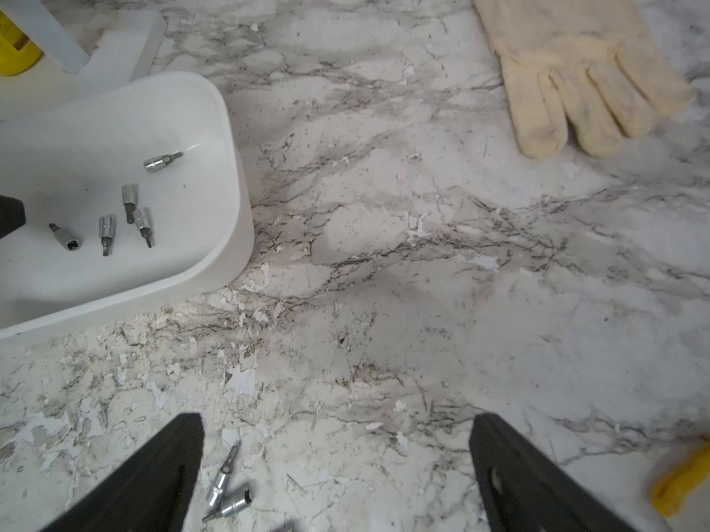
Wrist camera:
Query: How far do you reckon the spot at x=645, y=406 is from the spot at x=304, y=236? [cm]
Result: Around 25.8 cm
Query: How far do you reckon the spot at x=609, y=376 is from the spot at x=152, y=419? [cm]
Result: Around 32.4 cm
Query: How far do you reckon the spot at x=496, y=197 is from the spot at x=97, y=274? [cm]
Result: Around 34.3 cm
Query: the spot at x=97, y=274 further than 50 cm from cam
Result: No
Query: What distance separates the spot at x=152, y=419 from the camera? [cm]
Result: Around 21.0 cm
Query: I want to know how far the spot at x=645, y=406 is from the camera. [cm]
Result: Around 21.3 cm
